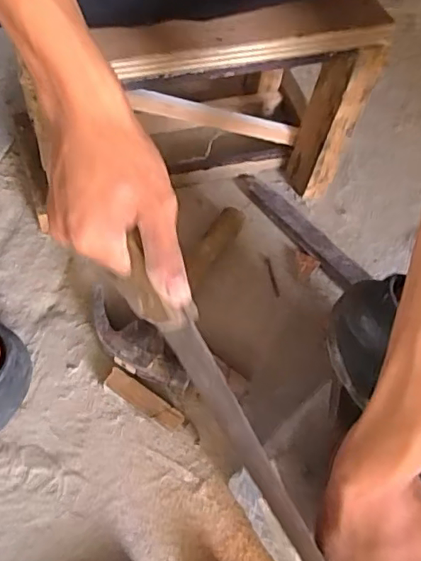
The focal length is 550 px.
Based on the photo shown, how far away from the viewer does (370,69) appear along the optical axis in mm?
524

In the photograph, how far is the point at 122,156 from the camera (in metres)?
0.320

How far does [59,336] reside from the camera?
20.93 inches

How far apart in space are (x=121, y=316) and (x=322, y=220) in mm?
272

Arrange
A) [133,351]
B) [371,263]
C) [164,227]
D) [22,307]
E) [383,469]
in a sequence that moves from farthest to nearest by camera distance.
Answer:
1. [371,263]
2. [22,307]
3. [133,351]
4. [164,227]
5. [383,469]

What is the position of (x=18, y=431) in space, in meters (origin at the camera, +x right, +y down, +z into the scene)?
(-0.173, 0.136, 0.472)

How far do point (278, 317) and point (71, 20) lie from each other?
0.353 meters

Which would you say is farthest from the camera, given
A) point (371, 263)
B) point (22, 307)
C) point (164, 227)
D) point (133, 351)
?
point (371, 263)

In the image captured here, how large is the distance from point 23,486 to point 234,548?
0.597 feet

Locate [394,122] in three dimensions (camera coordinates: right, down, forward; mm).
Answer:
(244, -212, 773)

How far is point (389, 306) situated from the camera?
362 mm

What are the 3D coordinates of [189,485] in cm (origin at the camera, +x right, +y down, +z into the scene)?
(-1.9, 17.6, 46.1)

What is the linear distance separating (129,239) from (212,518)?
0.834 feet

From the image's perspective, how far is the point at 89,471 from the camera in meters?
0.457

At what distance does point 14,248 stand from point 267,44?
331 mm

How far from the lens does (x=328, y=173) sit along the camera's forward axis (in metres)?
0.632

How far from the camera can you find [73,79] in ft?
1.018

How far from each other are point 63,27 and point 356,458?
0.955 feet

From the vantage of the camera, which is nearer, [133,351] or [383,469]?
[383,469]

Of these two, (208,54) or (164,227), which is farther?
(208,54)

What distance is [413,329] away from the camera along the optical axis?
267 millimetres

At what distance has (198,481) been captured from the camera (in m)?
0.464
